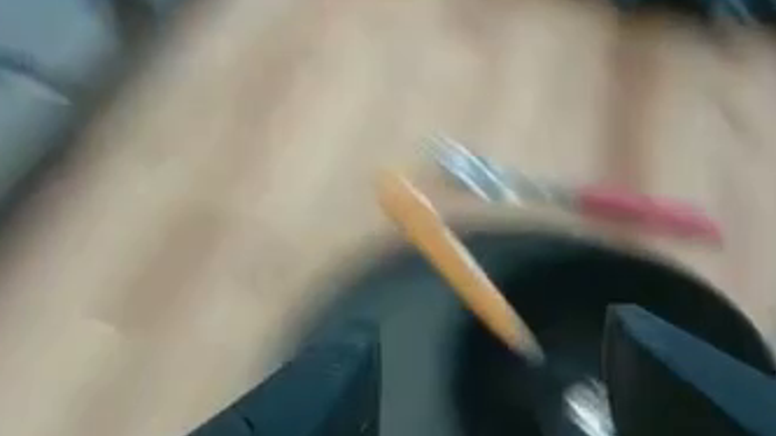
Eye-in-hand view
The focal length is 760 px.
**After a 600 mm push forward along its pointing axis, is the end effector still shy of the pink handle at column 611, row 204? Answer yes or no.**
No

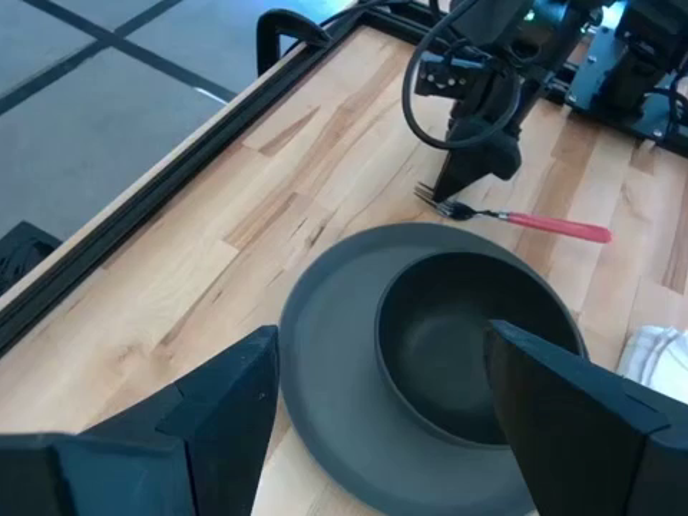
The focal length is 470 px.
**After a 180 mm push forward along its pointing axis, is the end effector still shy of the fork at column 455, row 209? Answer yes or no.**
Yes

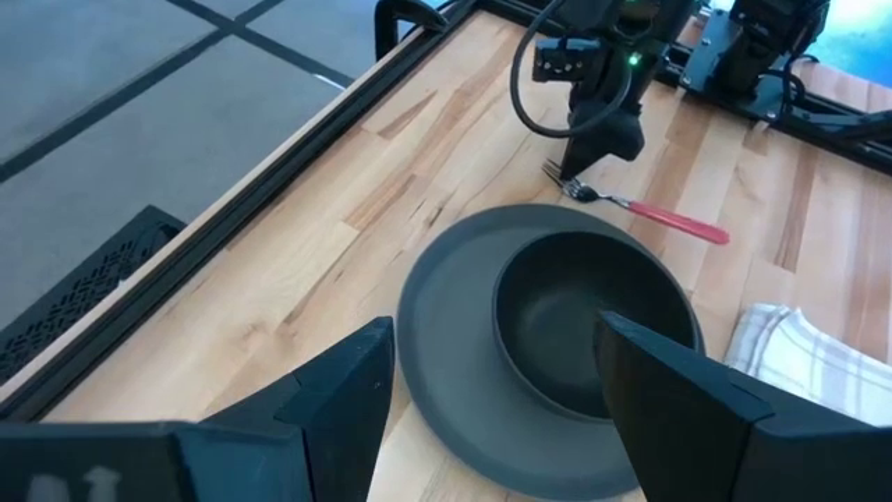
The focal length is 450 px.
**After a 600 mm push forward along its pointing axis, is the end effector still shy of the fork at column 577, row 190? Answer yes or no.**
No

